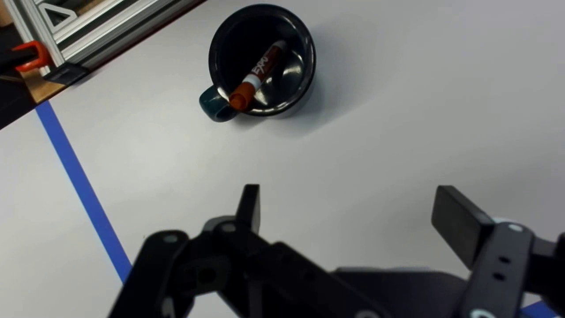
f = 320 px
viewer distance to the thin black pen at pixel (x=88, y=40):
not visible
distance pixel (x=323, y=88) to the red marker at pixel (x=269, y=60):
8.4 cm
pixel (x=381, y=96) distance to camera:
38.0 cm
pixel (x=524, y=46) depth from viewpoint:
35.8 cm
